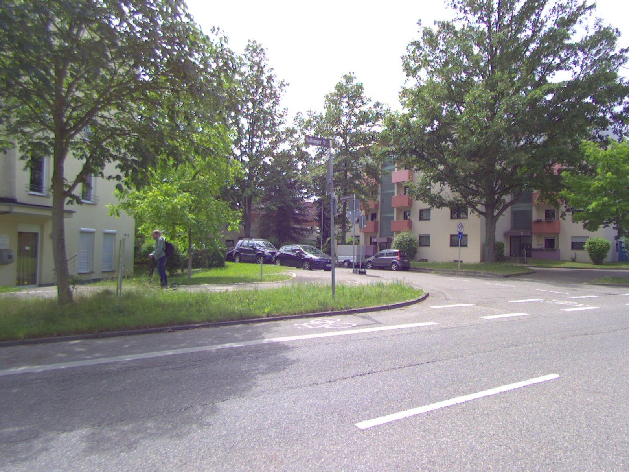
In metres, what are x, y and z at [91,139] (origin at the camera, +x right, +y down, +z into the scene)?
(-4.71, -1.96, 8.31)

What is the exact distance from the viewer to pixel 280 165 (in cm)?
4354

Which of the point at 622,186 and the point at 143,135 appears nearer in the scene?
the point at 143,135

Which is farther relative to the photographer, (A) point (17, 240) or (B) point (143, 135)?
(A) point (17, 240)

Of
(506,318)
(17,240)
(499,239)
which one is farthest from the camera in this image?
(499,239)

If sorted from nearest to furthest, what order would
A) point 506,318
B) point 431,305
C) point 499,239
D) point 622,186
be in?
point 506,318, point 431,305, point 622,186, point 499,239

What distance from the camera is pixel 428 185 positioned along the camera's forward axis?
4124cm

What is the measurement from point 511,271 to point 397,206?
74.2 ft

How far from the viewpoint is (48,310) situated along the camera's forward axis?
7.02 m

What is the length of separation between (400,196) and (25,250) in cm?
3471

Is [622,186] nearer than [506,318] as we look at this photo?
No

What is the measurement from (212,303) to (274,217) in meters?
43.0

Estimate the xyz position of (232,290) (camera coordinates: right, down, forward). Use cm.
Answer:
(-208, 133, 991)

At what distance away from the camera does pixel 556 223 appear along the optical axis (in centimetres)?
3719

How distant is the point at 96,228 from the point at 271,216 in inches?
1337

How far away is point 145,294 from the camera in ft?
28.9

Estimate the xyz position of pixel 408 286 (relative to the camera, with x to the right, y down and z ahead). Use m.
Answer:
(3.10, 1.60, 12.70)

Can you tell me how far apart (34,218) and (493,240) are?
3475 cm

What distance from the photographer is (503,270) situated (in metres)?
22.2

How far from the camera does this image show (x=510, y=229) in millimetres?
39366

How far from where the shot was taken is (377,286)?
11.3m

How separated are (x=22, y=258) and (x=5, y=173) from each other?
155 inches

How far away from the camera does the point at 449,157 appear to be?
32.2 meters
